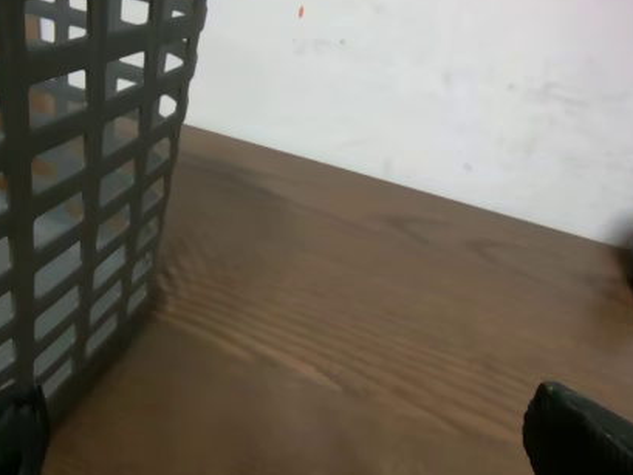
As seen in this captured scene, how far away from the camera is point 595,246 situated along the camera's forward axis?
0.58 m

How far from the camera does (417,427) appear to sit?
31.1 centimetres

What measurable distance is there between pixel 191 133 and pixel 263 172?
4.90 inches

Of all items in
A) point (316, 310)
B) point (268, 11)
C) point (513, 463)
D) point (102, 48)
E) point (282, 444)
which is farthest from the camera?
point (268, 11)

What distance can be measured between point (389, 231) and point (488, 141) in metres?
0.17

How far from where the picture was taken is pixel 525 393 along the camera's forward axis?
35.7 cm

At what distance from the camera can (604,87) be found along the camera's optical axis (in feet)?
1.71

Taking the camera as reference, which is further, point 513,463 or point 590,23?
point 590,23

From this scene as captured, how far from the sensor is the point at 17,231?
0.15 meters

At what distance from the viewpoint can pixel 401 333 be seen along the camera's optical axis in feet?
1.25

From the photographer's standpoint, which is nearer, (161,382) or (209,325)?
(161,382)

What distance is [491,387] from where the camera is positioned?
1.166 ft

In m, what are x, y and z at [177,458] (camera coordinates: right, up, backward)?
(-0.073, -0.116, -0.260)

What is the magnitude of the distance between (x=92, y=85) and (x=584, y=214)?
56.6 centimetres

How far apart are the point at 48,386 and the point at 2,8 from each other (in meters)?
0.18

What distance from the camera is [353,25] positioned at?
54.8 centimetres

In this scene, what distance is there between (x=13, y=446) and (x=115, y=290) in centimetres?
17.6

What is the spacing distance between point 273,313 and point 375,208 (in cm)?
21.7

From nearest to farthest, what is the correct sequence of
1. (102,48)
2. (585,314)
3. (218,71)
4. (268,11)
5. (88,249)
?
1. (102,48)
2. (88,249)
3. (585,314)
4. (268,11)
5. (218,71)

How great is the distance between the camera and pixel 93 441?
0.26 metres

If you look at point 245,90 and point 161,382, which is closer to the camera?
point 161,382

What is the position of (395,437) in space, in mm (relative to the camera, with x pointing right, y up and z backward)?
(46, -118, -302)

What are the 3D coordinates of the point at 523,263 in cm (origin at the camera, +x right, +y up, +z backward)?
(20.4, -2.6, -51.1)
